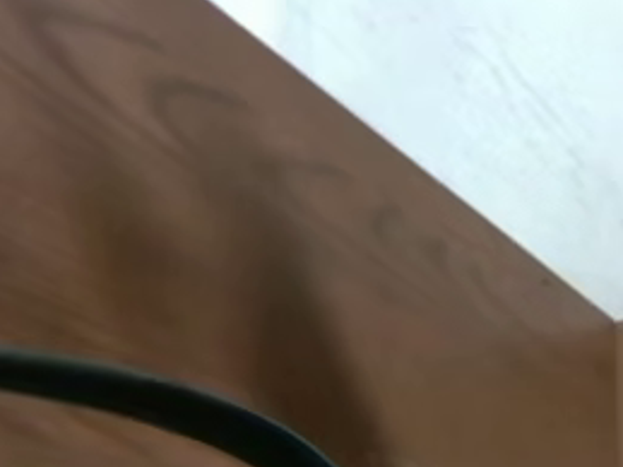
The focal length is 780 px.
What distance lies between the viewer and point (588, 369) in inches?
39.40

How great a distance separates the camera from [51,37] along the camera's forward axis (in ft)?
1.736

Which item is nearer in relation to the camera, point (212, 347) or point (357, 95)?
point (212, 347)

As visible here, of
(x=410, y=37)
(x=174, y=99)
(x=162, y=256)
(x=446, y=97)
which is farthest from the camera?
(x=446, y=97)

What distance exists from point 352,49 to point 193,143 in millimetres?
166

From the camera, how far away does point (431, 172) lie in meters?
0.813

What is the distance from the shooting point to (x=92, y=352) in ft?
1.605

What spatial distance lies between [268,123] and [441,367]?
0.940 feet

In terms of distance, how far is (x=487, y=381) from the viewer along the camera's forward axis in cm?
80.6

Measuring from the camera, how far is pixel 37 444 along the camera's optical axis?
0.451 metres

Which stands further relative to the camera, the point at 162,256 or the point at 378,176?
the point at 378,176

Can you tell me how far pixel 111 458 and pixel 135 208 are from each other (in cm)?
16.1

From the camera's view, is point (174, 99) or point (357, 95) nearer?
point (174, 99)

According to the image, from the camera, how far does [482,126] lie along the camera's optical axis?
737 millimetres

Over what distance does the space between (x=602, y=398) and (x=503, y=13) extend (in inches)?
24.70

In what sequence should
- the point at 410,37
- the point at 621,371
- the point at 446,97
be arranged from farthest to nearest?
the point at 621,371 > the point at 446,97 > the point at 410,37

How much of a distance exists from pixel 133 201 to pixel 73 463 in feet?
0.563

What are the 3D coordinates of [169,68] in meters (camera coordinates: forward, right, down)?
(0.593, -0.097, -0.116)

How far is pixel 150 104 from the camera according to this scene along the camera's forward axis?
22.51 inches

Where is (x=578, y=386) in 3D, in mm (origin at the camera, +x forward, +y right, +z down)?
(970, 348, 199)

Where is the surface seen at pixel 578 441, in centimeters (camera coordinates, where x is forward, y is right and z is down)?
(93.4, 33.7, 26.3)

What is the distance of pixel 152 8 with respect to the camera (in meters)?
0.597

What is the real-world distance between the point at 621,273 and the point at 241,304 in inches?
23.52
